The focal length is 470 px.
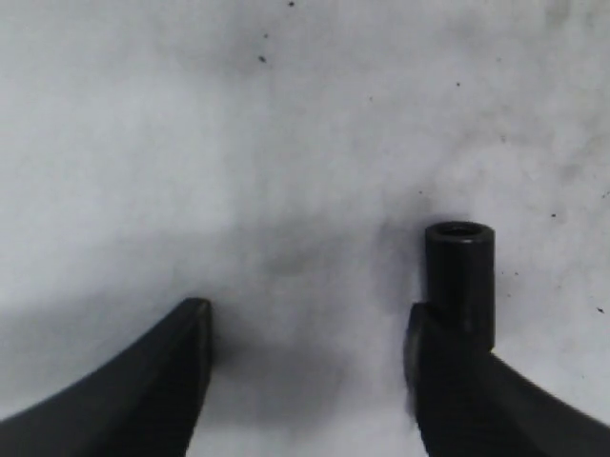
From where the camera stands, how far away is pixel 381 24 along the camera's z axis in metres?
0.12

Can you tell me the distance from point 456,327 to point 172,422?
0.06m

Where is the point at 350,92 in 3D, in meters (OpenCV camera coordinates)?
(0.011, -0.028, 0.116)

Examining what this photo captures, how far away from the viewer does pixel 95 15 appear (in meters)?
0.10

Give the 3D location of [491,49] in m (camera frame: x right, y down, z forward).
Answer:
(0.049, -0.042, 0.125)

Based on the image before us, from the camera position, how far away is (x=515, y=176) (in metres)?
0.14

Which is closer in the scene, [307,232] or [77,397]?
[77,397]

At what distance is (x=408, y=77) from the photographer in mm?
119

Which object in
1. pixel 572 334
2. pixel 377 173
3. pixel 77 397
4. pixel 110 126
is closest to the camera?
pixel 77 397

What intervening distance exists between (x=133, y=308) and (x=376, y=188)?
0.220 ft

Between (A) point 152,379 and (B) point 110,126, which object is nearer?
(A) point 152,379

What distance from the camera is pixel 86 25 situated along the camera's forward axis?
0.10m

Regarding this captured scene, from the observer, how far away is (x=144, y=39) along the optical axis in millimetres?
101

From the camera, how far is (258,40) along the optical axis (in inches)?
4.22

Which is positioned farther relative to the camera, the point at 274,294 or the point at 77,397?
the point at 274,294

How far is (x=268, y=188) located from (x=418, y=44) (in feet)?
0.17

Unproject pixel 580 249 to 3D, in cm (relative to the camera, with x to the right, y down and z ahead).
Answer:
(8.6, 1.3, 14.8)

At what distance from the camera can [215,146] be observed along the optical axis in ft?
0.36

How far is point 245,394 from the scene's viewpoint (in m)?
0.12

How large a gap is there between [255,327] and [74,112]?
6.6cm

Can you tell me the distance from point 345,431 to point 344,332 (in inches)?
1.22

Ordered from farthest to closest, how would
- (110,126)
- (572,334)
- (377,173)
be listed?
(572,334) → (377,173) → (110,126)

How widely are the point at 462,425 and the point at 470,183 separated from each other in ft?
0.22
